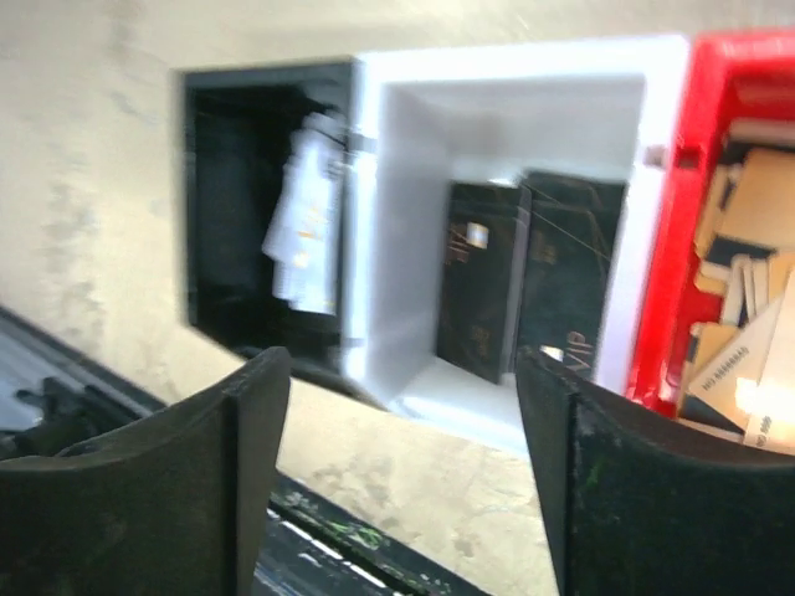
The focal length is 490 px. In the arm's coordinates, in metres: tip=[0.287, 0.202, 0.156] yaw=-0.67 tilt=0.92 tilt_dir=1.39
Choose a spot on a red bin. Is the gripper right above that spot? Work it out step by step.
Red bin: pixel (702, 149)
Where the gripper would land: (521, 313)
Error right in the image ≈ 0.076 m
Error up in the image ≈ 0.062 m
Image right, in the arm's axes = (cos(yaw), sin(yaw)) = (cos(-0.67), sin(-0.67)) = (0.784, -0.621)
Image up, in the arm's axes = (-sin(yaw), cos(yaw)) = (0.621, 0.784)
Move = error right × image right + error up × image up = 0.076 × (0.784, -0.621) + 0.062 × (0.621, 0.784) = (0.098, 0.001) m
Target = tip + move = (0.287, 0.202) + (0.098, 0.001) = (0.385, 0.203) m
Length of the move = √(0.098² + 0.001²) = 0.098 m
Lined up (within 0.02 m)? 0.098 ≥ 0.02, so no
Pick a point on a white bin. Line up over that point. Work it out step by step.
White bin: pixel (497, 94)
Where the gripper would land: (521, 313)
Error right in the image ≈ 0.002 m
Error up in the image ≈ 0.094 m
Image right, in the arm's axes = (cos(yaw), sin(yaw)) = (cos(-0.67), sin(-0.67)) = (0.784, -0.621)
Image up, in the arm's axes = (-sin(yaw), cos(yaw)) = (0.621, 0.784)
Move = error right × image right + error up × image up = 0.002 × (0.784, -0.621) + 0.094 × (0.621, 0.784) = (0.060, 0.072) m
Target = tip + move = (0.287, 0.202) + (0.060, 0.072) = (0.347, 0.274) m
Length of the move = √(0.060² + 0.072²) = 0.094 m
Already lined up (within 0.02 m)? 0.094 ≥ 0.02, so no
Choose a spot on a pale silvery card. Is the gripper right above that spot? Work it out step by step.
Pale silvery card: pixel (304, 216)
Where the gripper would land: (521, 313)
Error right in the image ≈ -0.136 m
Error up in the image ≈ 0.053 m
Image right, in the arm's axes = (cos(yaw), sin(yaw)) = (cos(-0.67), sin(-0.67)) = (0.784, -0.621)
Image up, in the arm's axes = (-sin(yaw), cos(yaw)) = (0.621, 0.784)
Move = error right × image right + error up × image up = -0.136 × (0.784, -0.621) + 0.053 × (0.621, 0.784) = (-0.074, 0.126) m
Target = tip + move = (0.287, 0.202) + (-0.074, 0.126) = (0.213, 0.328) m
Length of the move = √((-0.074)² + 0.126²) = 0.146 m
Lined up (within 0.02 m)? 0.146 ≥ 0.02, so no
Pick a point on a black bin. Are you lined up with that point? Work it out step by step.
Black bin: pixel (249, 87)
Where the gripper would land: (521, 313)
Error right in the image ≈ -0.119 m
Error up in the image ≈ 0.113 m
Image right, in the arm's axes = (cos(yaw), sin(yaw)) = (cos(-0.67), sin(-0.67)) = (0.784, -0.621)
Image up, in the arm's axes = (-sin(yaw), cos(yaw)) = (0.621, 0.784)
Move = error right × image right + error up × image up = -0.119 × (0.784, -0.621) + 0.113 × (0.621, 0.784) = (-0.023, 0.162) m
Target = tip + move = (0.287, 0.202) + (-0.023, 0.162) = (0.264, 0.364) m
Length of the move = √((-0.023)² + 0.162²) = 0.164 m
Lined up (within 0.02 m)? 0.164 ≥ 0.02, so no
